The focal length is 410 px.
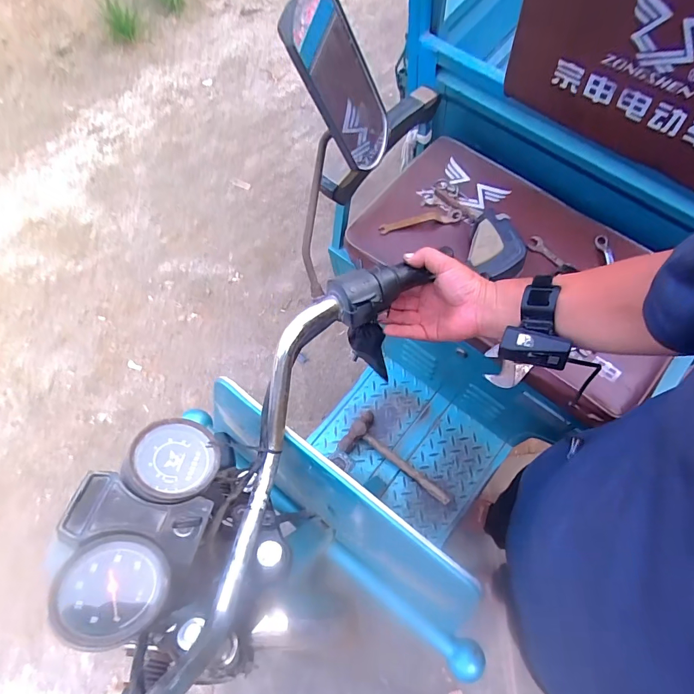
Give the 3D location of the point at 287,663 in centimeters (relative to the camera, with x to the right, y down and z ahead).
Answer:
(-15.3, 84.1, 100.4)

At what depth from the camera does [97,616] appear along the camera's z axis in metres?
0.35

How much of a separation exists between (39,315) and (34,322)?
0.097ft

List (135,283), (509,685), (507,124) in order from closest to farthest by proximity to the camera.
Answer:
(507,124)
(509,685)
(135,283)

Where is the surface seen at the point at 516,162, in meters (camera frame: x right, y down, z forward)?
(0.335, -0.352, 0.803)

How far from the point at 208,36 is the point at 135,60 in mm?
350

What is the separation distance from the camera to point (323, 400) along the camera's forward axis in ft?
4.32

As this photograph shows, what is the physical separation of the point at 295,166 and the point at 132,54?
38.43 inches

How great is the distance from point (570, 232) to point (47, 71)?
2.35 meters

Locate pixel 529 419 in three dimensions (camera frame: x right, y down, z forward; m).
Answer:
(0.382, 0.152, 0.792)

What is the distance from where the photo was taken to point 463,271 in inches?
18.97

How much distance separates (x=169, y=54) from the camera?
2.13m

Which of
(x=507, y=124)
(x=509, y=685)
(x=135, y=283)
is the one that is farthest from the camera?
(x=135, y=283)

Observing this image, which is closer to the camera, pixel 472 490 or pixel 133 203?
pixel 472 490

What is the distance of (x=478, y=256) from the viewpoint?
0.68 m

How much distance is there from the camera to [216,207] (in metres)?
1.66

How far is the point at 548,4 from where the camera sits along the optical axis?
0.56 m

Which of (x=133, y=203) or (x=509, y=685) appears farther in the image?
(x=133, y=203)

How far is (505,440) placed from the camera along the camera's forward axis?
0.96m

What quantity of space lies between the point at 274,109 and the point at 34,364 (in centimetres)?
140.5

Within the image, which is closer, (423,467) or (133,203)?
(423,467)

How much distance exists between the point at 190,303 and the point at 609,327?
1.38 m

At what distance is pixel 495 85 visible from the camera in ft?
2.48
